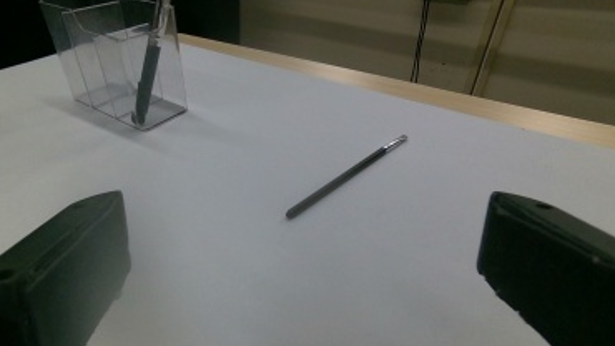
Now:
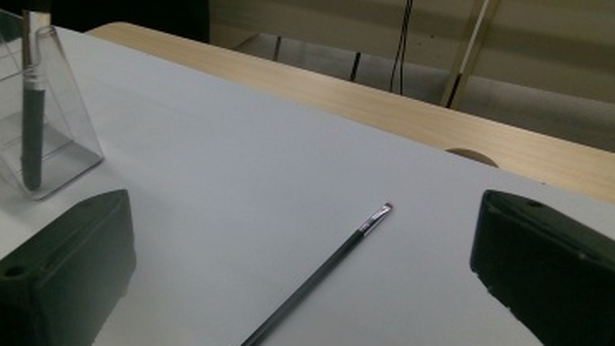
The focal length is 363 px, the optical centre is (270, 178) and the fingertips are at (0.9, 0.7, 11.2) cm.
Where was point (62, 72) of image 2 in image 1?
[172, 38]
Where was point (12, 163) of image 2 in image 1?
[121, 109]
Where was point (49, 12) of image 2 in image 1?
out of view
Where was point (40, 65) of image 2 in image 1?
[162, 30]
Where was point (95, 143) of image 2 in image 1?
[183, 99]
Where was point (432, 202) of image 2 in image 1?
[446, 138]
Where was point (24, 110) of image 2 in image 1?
[146, 61]
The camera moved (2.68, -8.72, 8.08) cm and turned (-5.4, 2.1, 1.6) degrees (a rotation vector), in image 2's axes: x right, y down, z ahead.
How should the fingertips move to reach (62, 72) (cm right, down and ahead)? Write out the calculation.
In image 1: (172, 38)
Lens distortion: small
Corrected for the turn = (172, 38) rotated by (5.4, -2.1, -1.6) degrees = (148, -2)
Parallax in x = 148 - 62 = 86 px
Pixels from centre = 148 - 270 = -122 px
Depth = (focal length * move right - pixels from centre * move ahead) / parallax = (363 * 2.68 - (-122) * 8.08) / 86 = (972.84 - (-985.76)) / 86 = 1958.6 / 86 = 22.8 cm
Right of the camera ~ -13.2 cm
Down from the camera ~ -6.8 cm
From the fingertips = (right, down, depth) - fingertips = (-13.2, -6.8, 22.8) - (0.9, 0.7, 11.2) = (-14.1, -7.5, 11.6) cm
Between the fingers? no
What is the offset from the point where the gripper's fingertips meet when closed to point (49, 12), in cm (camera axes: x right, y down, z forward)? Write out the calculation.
In image 1: out of view, so can't triangulate
Depth by eye ~ 20.5 cm
Right of the camera ~ -12.7 cm
Down from the camera ~ -9.5 cm
From the fingertips = (right, down, depth) - fingertips = (-12.7, -9.5, 20.5) - (0.9, 0.7, 11.2) = (-13.6, -10.2, 9.3) cm
Between the fingers? no
